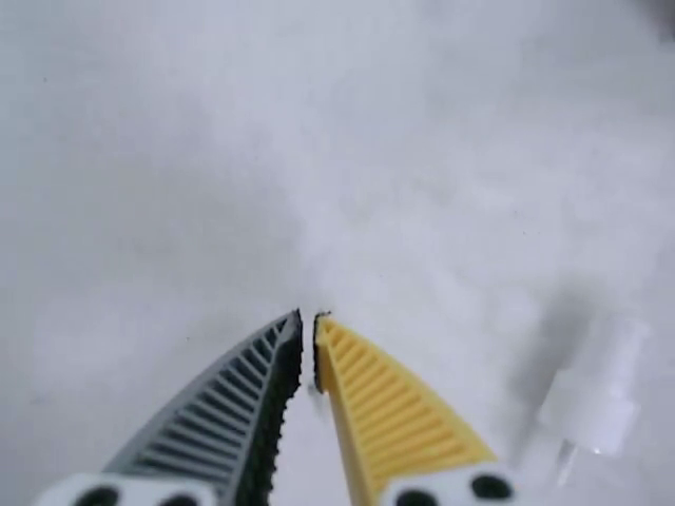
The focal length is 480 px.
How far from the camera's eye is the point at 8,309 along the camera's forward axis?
154 millimetres

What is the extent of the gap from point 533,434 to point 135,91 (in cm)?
16.5

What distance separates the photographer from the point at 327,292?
5.91 inches

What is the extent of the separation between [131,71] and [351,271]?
0.091 metres

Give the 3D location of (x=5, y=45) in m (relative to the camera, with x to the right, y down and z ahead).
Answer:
(-0.104, -0.065, 0.147)

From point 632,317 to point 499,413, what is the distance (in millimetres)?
51

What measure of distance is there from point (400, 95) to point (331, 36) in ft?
0.089

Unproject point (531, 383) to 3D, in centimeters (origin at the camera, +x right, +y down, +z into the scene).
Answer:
(6.1, 4.1, 15.1)

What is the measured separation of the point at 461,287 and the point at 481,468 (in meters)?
0.076

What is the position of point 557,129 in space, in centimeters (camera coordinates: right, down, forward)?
(6.6, -3.8, 14.4)

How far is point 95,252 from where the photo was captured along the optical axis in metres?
0.151

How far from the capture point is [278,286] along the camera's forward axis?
0.494 feet

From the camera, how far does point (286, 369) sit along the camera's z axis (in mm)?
115

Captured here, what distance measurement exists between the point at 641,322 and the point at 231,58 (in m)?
0.150

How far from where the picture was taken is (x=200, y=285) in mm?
151

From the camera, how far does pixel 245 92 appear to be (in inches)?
5.73

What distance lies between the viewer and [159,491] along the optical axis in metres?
0.071

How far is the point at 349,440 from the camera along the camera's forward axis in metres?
0.095
